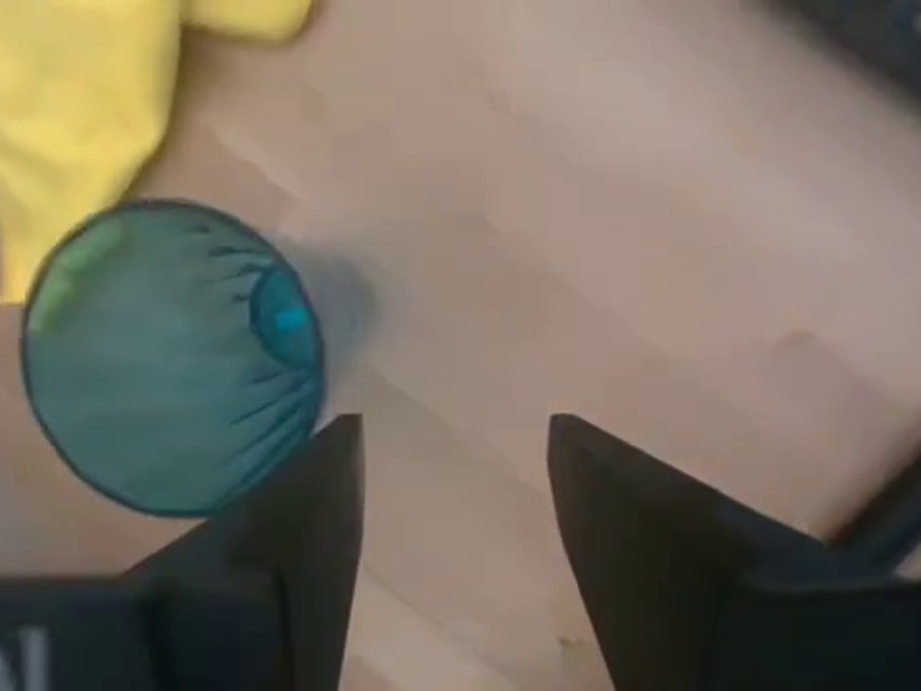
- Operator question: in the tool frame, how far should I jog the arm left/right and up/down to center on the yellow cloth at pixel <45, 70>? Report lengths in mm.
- It's 187 mm to the left and 76 mm up in the gripper's frame.
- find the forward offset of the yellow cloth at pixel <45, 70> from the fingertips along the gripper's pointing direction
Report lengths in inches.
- Around 9.7 in forward.
